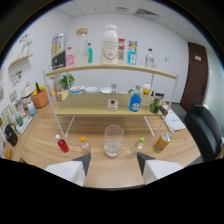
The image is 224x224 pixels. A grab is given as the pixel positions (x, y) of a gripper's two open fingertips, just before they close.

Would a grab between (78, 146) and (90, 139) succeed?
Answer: Yes

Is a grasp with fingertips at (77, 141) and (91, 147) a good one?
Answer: Yes

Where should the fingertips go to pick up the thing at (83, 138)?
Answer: [[79, 145], [89, 142]]

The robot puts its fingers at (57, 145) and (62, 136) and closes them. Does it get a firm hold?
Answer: Yes

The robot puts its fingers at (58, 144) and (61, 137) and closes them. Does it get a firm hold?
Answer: Yes

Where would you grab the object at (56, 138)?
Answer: [[56, 143], [63, 138]]

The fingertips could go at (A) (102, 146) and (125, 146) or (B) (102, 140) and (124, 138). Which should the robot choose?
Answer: B

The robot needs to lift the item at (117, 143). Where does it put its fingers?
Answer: [[101, 136], [125, 137]]

